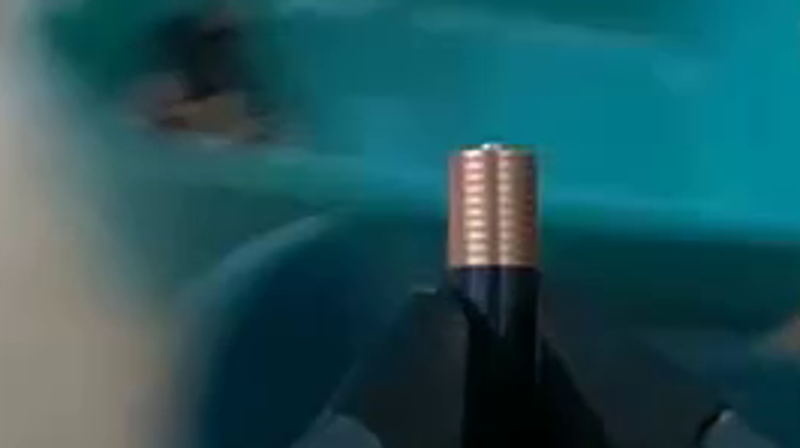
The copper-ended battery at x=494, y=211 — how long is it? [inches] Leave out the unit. 0.5
